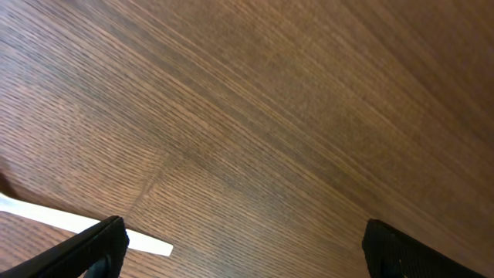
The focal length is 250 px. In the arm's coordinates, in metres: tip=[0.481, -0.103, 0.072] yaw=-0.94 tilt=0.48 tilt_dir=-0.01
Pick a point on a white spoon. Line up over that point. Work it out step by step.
White spoon: pixel (74, 223)
Spot straight below the gripper: (208, 181)
Gap right in the image ≈ -0.085 m
Gap up in the image ≈ -0.021 m
Image right, in the arm's axes = (cos(yaw), sin(yaw)) = (cos(-0.94), sin(-0.94)) = (0.590, -0.808)
Image up, in the arm's axes = (-sin(yaw), cos(yaw)) = (0.808, 0.590)
Move = gap right × image right + gap up × image up = -0.085 × (0.590, -0.808) + (-0.021) × (0.808, 0.590) = (-0.067, 0.056) m
New position = tip + move = (0.481, -0.103) + (-0.067, 0.056) = (0.414, -0.047) m
Length of the move = √((-0.067)² + 0.056²) = 0.087 m
Lined up to begin with (within 0.02 m)? 0.087 ≥ 0.02, so no
